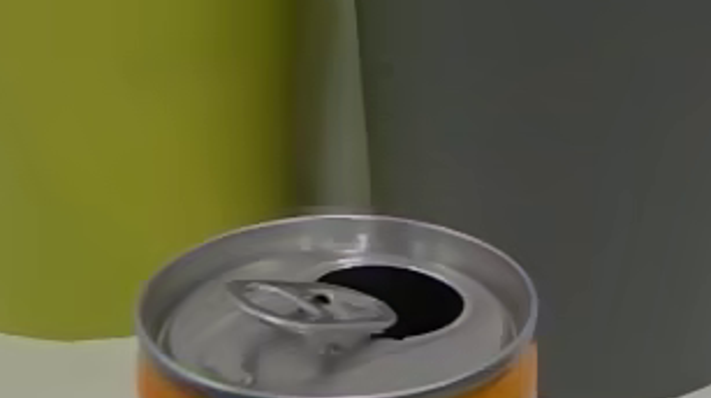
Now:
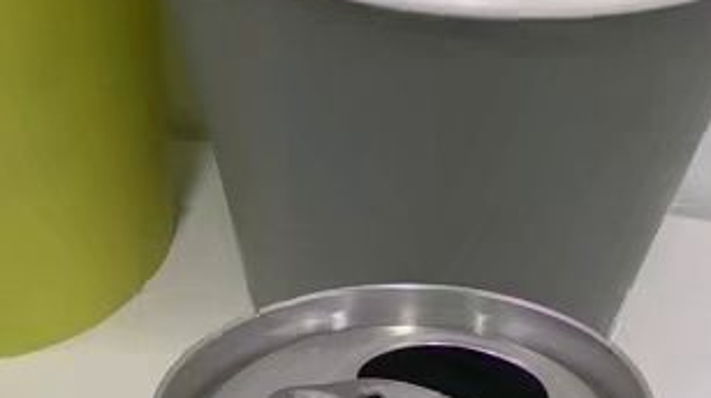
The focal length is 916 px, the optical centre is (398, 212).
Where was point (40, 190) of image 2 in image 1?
[182, 108]
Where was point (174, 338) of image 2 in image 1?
hidden
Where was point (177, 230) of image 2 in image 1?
hidden
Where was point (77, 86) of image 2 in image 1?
out of view
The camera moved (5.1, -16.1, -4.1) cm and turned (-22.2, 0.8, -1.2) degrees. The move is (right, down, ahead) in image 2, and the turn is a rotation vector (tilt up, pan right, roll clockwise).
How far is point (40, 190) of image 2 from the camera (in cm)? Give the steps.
Same point in image 1: (182, 108)
Lens distortion: small
With the camera's turn undone = (182, 108) rotated by (22.2, -0.8, 1.2) degrees = (145, -296)
Shift in y = -296 − 190 = -486 px
Pixels from centre = -296 − 212 = -508 px
Depth = (focal length × move down − pixels from centre × move ahead) / shift = (916 × (-16.1) − (-508) × (-4.1)) / (-486) = (-14747.6 − 2082.8) / (-486) = -16830.4 / (-486) = 34.6 cm
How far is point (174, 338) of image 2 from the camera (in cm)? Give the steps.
Same point in image 1: hidden, so can't triangulate
Estimated depth ≈ 41.5 cm
